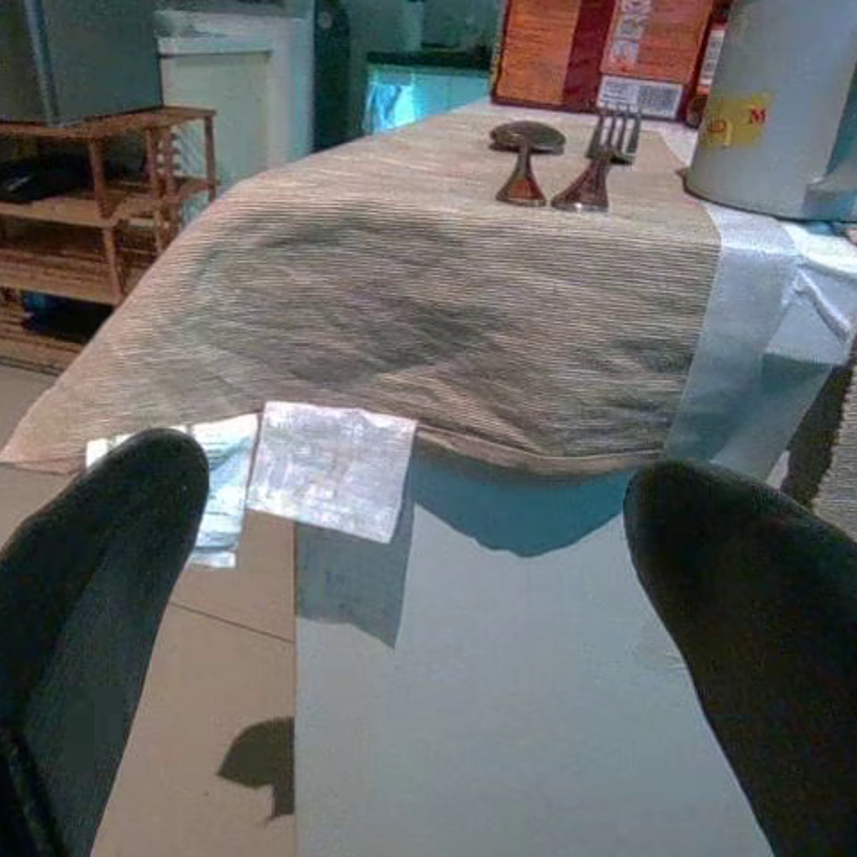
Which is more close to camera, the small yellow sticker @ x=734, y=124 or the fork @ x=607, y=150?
The small yellow sticker
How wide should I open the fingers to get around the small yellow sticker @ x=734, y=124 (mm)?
~18 millimetres
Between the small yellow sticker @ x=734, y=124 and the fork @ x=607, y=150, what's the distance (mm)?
~103 millimetres
